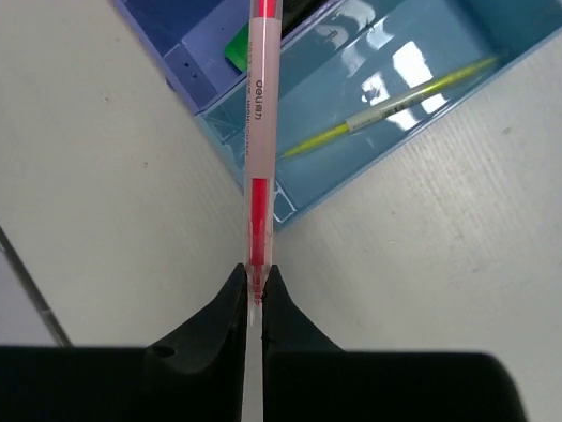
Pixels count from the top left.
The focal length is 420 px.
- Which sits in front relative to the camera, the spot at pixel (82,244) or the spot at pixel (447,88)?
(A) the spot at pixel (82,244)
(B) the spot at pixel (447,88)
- B
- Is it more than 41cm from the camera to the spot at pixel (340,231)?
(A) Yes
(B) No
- B
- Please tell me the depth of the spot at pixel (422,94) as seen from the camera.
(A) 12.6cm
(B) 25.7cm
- B
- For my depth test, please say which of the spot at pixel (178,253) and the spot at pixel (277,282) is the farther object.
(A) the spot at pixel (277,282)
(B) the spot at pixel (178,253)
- B
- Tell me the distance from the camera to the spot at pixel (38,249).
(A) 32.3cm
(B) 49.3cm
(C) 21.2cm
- A
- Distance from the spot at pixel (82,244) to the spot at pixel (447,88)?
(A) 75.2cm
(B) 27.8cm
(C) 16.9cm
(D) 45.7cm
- B
